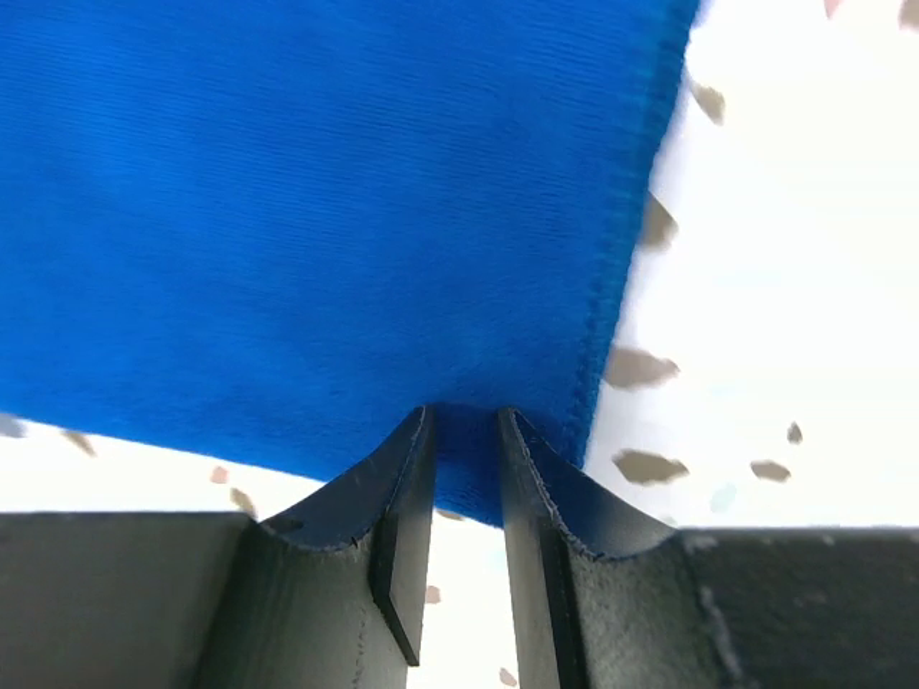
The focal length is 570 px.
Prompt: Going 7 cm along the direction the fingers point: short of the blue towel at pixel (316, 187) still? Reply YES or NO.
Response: NO

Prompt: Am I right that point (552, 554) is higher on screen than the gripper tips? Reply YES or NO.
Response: NO

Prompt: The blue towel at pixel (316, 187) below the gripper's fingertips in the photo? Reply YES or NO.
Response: NO

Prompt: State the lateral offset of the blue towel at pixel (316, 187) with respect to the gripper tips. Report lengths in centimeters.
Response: 3.7 cm left

